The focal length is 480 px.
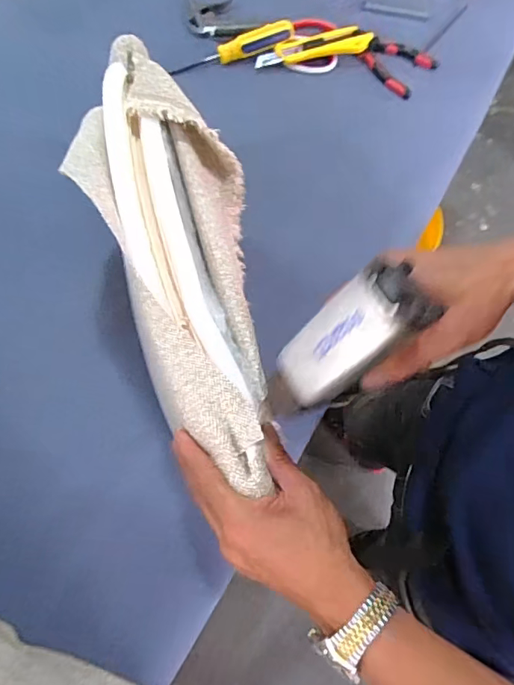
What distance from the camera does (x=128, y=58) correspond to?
0.439 m

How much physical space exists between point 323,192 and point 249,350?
0.447 metres

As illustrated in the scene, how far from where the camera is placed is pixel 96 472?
1.658ft

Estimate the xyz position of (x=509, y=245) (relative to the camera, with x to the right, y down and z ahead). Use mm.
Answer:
(159, -61, 301)

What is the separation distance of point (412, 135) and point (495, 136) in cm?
116.0

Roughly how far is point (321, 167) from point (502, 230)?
103.3 centimetres

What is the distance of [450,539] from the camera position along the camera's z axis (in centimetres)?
38.9

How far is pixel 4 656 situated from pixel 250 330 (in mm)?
362

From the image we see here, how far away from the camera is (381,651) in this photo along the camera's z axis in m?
0.285

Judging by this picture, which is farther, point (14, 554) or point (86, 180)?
point (14, 554)

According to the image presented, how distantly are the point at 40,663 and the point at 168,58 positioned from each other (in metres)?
0.762

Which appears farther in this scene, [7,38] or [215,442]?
[7,38]

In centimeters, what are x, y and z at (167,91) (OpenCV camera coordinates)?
(-7.8, -21.9, 41.6)

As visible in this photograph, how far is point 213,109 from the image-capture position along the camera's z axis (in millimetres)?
709

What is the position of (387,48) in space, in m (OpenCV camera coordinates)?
(0.198, -0.449, 0.726)

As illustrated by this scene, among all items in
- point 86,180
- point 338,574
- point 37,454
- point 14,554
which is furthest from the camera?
point 37,454

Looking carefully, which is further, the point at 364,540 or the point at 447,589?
the point at 364,540

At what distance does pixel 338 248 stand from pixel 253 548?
0.519 meters

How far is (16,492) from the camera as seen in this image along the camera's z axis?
0.509m

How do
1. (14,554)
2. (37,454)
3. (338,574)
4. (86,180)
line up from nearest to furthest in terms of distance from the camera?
(338,574) → (86,180) → (14,554) → (37,454)

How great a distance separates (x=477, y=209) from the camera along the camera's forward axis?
152.5 centimetres

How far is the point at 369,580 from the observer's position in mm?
302

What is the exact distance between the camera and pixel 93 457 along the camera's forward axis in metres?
0.511
